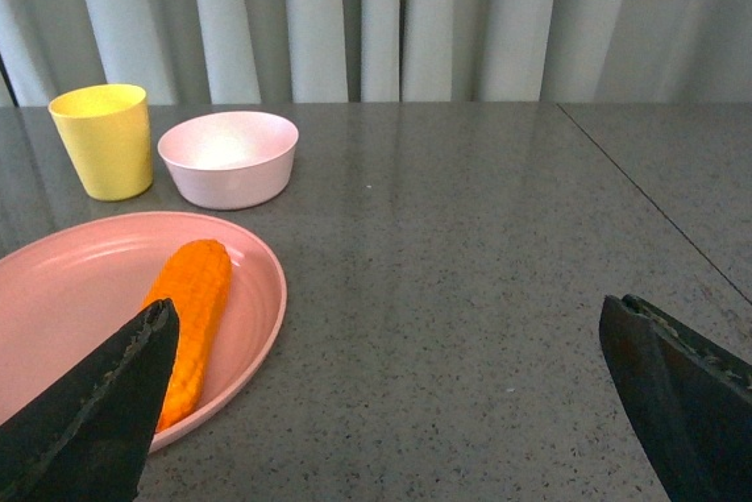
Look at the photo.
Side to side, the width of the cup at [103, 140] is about 6.8 centimetres.
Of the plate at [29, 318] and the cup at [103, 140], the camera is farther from the cup.
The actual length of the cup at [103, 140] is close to 10.2 centimetres.
